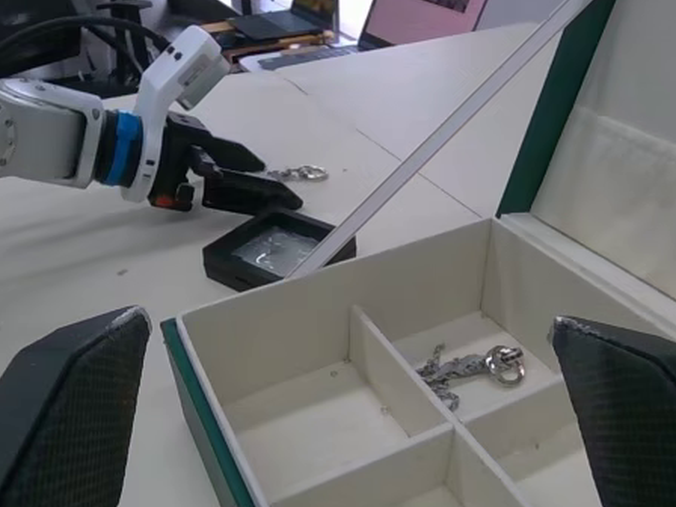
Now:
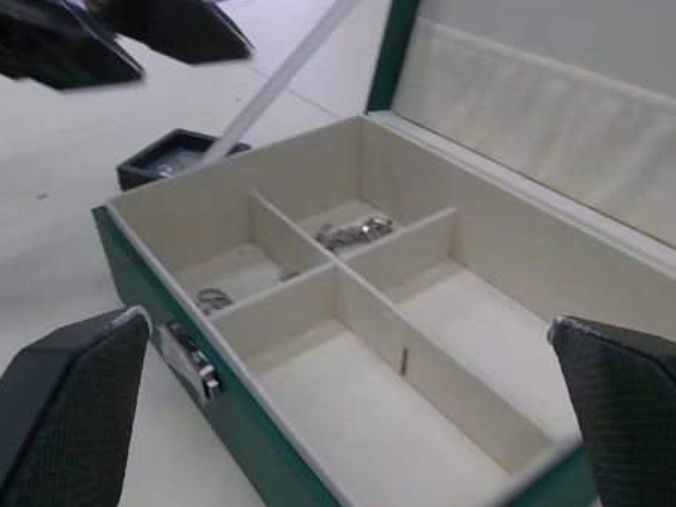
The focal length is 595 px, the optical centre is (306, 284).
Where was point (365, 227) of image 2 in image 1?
[489, 357]
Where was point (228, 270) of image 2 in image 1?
[315, 398]
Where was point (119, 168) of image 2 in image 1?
[205, 250]
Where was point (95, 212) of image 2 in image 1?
[164, 326]
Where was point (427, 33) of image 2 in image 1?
[588, 126]
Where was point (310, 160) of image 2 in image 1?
[425, 270]
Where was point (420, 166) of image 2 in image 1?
[567, 292]
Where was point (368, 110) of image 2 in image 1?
[503, 212]
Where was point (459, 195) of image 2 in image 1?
hidden
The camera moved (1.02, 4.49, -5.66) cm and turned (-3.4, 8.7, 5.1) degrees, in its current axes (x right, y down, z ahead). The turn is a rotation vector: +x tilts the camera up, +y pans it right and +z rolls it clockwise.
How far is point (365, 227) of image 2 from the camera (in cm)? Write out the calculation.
Same point in image 1: (489, 357)
Lens distortion: small
Corrected for the turn = (489, 357) rotated by (3.4, -8.7, -5.1) degrees = (397, 308)
Parallax in y = 308 − 227 = 81 px
Pixels from centre = 308 − 284 = 24 px
Depth = (focal length × move down − pixels from centre × move ahead) ÷ parallax = (595 × 4.49 − 24 × (-5.66)) ÷ 81 = (2671.55 − (-135.84)) ÷ 81 = 2807.39 ÷ 81 = 34.7 cm
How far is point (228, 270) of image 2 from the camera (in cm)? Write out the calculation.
Same point in image 1: (315, 398)
Lens distortion: small
Corrected for the turn = (315, 398) rotated by (3.4, -8.7, -5.1) degrees = (233, 365)
Parallax in y = 365 − 270 = 95 px
Pixels from centre = 365 − 284 = 81 px
Depth = (focal length × move down − pixels from centre × move ahead) ÷ parallax = (595 × 4.49 − 81 × (-5.66)) ÷ 95 = (2671.55 − (-458.46)) ÷ 95 = 3130.01 ÷ 95 = 32.9 cm
